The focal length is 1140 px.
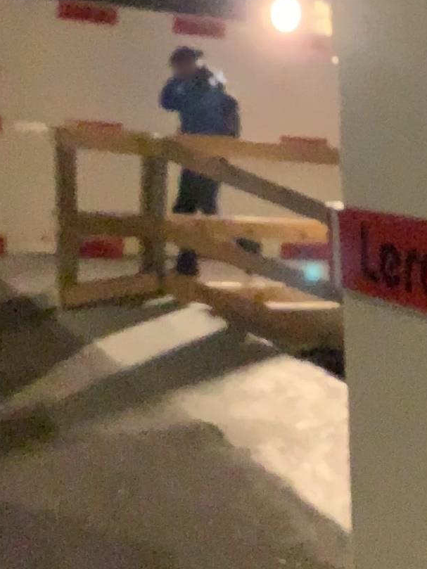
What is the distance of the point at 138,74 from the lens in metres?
1.01

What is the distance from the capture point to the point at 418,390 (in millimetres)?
1123

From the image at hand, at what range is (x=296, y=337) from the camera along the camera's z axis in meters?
1.04

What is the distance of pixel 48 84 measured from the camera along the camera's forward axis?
39.3 inches
